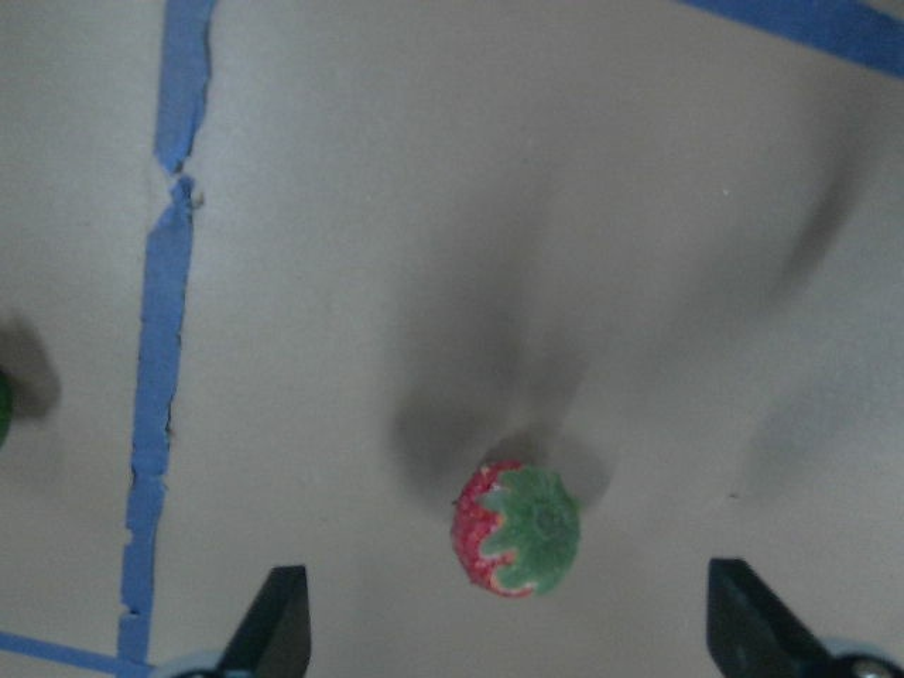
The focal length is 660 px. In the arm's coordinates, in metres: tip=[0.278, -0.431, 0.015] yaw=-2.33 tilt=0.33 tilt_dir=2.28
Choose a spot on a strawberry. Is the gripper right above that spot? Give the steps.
Strawberry: at (516, 528)
Spot straight below the gripper: (504, 577)
Offset right in the image ≈ 0.003 m
Offset up in the image ≈ 0.019 m
Image right, in the arm's axes = (cos(yaw), sin(yaw)) = (cos(-2.33), sin(-2.33)) = (-0.688, -0.725)
Image up, in the arm's axes = (-sin(yaw), cos(yaw)) = (0.725, -0.688)
Move = offset right · image right + offset up · image up = 0.003 · (-0.688, -0.725) + 0.019 · (0.725, -0.688) = (0.012, -0.015) m
New position = tip + move = (0.278, -0.431) + (0.012, -0.015) = (0.290, -0.446) m
Distance to move = √(0.012² + (-0.015)²) = 0.019 m
Lined up (within 0.02 m)? 0.019 < 0.02, so yes
